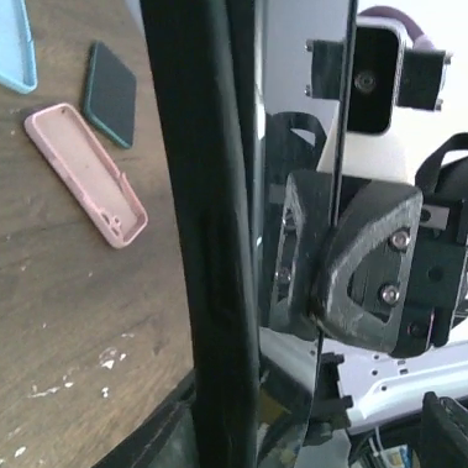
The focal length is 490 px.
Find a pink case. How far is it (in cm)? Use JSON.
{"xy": [57, 129], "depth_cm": 48.5}
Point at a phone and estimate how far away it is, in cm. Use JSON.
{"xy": [109, 101], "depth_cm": 57.8}
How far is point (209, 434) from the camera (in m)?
0.087
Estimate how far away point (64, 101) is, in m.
0.516
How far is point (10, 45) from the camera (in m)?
0.464
